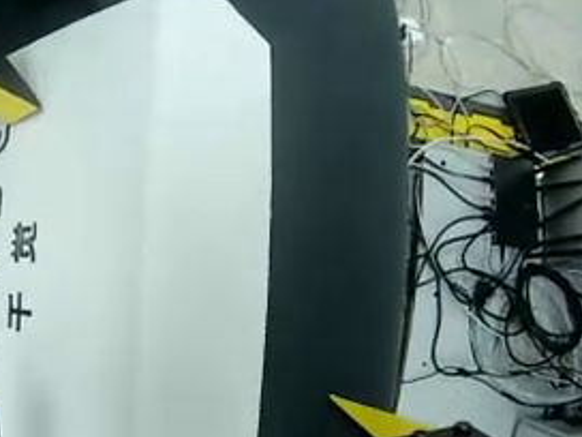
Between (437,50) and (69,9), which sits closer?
(69,9)

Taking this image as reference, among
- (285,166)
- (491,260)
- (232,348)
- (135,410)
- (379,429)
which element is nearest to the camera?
(379,429)

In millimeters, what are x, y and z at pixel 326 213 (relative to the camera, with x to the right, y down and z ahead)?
(18, -3, 230)

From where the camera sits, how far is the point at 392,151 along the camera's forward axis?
0.24 meters

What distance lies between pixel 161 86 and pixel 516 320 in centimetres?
98.6

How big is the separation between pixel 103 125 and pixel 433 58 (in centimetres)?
114.2

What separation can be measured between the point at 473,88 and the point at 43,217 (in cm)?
118.9

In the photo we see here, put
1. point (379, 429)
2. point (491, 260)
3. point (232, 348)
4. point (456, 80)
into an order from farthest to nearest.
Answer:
1. point (456, 80)
2. point (491, 260)
3. point (232, 348)
4. point (379, 429)

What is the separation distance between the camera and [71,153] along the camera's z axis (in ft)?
0.45

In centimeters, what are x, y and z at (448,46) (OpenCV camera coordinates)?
(45.6, -46.1, 112.6)

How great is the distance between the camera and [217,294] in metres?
0.13

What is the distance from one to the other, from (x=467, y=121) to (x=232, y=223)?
1052mm

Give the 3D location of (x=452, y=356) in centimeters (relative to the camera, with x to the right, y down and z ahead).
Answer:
(36.2, 27.9, 89.8)

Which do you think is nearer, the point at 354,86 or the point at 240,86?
the point at 240,86

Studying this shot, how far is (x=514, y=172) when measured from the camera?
981 millimetres

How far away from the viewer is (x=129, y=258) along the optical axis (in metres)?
0.12

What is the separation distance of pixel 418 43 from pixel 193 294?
3.811ft

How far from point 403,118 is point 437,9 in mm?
1115

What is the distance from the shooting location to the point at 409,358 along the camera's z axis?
892mm

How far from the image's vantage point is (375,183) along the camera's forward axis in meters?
0.24

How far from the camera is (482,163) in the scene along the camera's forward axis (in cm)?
99.0

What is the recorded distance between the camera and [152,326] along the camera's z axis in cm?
11.6
